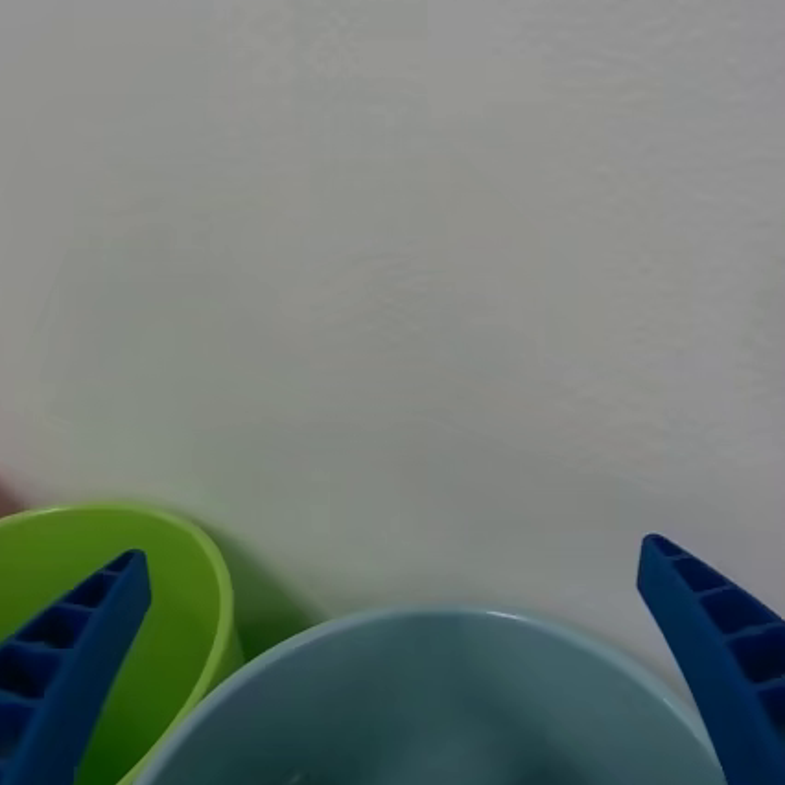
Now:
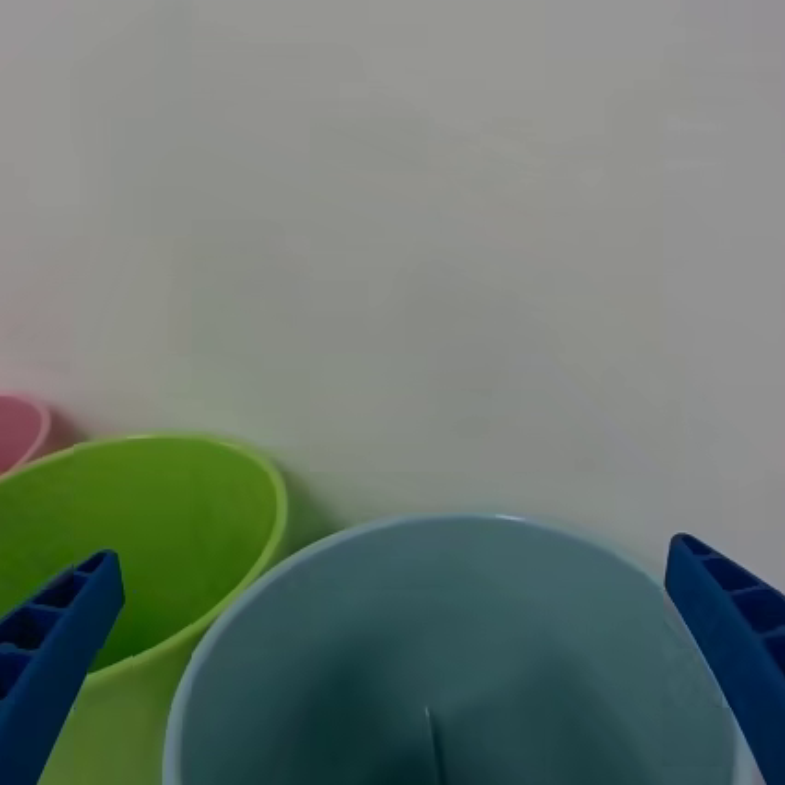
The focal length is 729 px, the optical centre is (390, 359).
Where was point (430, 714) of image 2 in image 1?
out of view
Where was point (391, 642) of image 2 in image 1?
[358, 746]
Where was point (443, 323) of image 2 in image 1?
[397, 390]
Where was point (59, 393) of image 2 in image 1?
out of view
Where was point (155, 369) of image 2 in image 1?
[77, 430]
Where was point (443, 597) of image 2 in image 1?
[414, 694]
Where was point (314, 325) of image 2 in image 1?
[249, 388]
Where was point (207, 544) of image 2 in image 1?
[150, 621]
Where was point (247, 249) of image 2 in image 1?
[166, 304]
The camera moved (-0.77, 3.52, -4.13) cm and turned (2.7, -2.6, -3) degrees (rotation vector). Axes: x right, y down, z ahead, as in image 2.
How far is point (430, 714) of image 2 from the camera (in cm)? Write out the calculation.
Match in image 1: out of view, so can't triangulate
Depth by eye ≈ 30.1 cm
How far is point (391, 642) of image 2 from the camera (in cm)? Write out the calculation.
Match in image 1: (358, 746)
Lens distortion: small
Without the rotation = (358, 746) rotated by (-2.7, 2.6, 3) degrees = (369, 789)
Shift in y = 789 - 642 = 147 px
Pixels from centre = 789 - 359 = 430 px
Depth = (focal length · move down - pixels from centre · move ahead) / shift = (729 · 3.52 - 430 · (-4.13)) / 147 = (2566.08 - (-1775.9)) / 147 = 4341.98 / 147 = 29.5 cm
